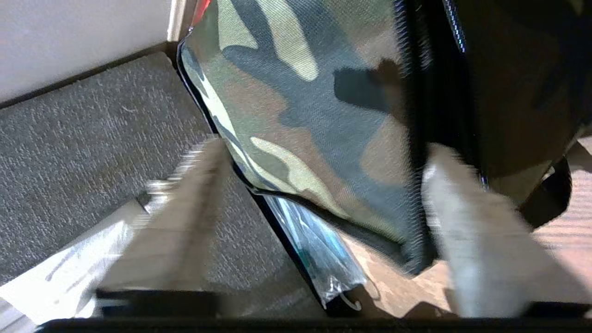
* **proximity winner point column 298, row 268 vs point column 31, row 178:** point column 31, row 178
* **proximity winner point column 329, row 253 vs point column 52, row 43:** point column 52, row 43
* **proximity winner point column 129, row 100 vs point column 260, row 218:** point column 129, row 100
